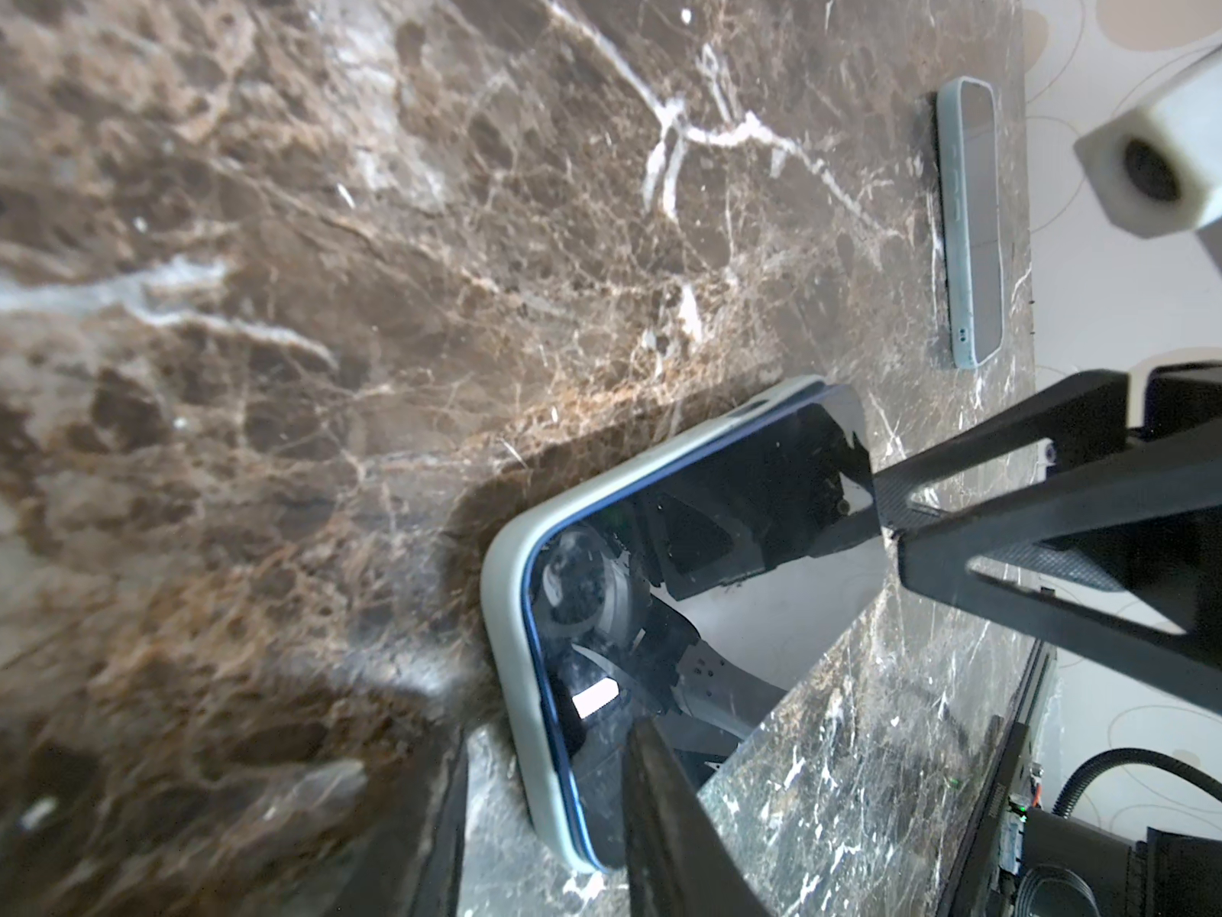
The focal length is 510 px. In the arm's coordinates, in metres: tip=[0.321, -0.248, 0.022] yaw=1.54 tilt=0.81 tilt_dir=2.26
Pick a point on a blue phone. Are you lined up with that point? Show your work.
Blue phone: pixel (674, 587)
Spot straight below the gripper: (530, 749)
Error right in the picture ≈ 0.037 m
Error up in the picture ≈ 0.024 m
Picture right, in the arm's axes = (cos(yaw), sin(yaw)) = (cos(1.54), sin(1.54)) = (0.031, 1.000)
Picture up, in the arm's axes = (-sin(yaw), cos(yaw)) = (-1.000, 0.031)
Move = error right × picture right + error up × picture up = 0.037 × (0.031, 1.000) + 0.024 × (-1.000, 0.031) = (-0.023, 0.038) m
Target = tip + move = (0.321, -0.248) + (-0.023, 0.038) = (0.298, -0.210) m
Length of the move = √((-0.023)² + 0.038²) = 0.044 m
Lined up (within 0.02 m)? 0.044 ≥ 0.02, so no
